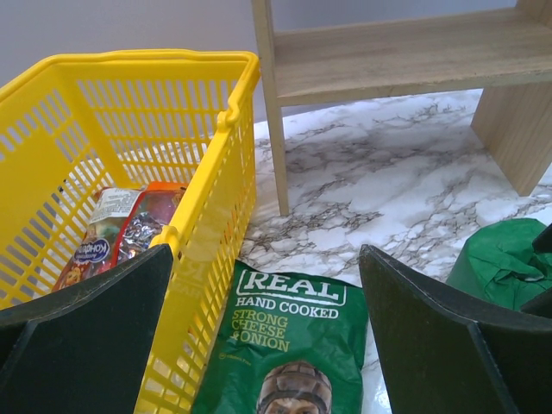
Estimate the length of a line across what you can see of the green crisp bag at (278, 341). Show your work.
Physical span ≈ 16.8 cm
Opposite edges: (217, 337), (364, 347)
Span in the image = sqrt((364 - 217)^2 + (347 - 337)^2) = 147 px
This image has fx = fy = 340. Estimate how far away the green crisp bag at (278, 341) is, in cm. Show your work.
Depth = focal length * physical span / span in the image = 340 * 16.8 / 147 = 38.9 cm
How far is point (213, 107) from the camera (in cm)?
47.8
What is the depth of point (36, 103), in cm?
45.2
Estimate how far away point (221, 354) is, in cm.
37.0
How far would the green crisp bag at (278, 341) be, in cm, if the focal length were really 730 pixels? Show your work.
Depth = focal length * physical span / span in the image = 730 * 16.8 / 147 = 83.4 cm
